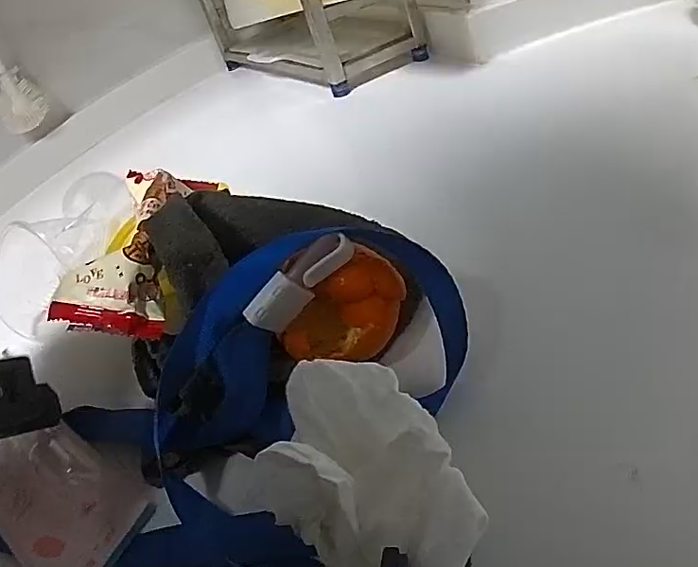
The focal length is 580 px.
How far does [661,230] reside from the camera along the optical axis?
0.21m

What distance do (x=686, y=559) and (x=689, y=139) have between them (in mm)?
219

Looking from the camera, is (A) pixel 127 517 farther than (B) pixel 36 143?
No

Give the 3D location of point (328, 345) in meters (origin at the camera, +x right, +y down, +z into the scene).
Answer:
(-0.006, 0.019, 0.181)

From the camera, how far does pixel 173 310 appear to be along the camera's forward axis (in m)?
0.19

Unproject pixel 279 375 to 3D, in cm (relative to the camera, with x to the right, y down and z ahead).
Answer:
(-2.2, 2.8, 17.9)

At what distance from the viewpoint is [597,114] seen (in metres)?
0.29

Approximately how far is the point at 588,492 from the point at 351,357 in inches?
3.23

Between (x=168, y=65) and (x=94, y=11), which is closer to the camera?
(x=94, y=11)

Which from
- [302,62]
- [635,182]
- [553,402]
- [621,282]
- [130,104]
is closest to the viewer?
[553,402]

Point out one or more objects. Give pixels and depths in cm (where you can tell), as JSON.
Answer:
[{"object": "blue bag", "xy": [230, 350], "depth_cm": 17.5}, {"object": "crumpled white tissue", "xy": [370, 454]}, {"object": "dark cloth", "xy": [191, 237], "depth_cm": 18.5}]

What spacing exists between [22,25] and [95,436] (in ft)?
1.42

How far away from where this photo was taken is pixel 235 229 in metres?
0.19

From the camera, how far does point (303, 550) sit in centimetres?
14.0

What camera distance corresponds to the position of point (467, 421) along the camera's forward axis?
166 mm

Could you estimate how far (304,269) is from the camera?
17.3 cm

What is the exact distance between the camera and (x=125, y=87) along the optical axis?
512mm

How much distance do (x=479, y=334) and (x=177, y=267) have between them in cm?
10.2
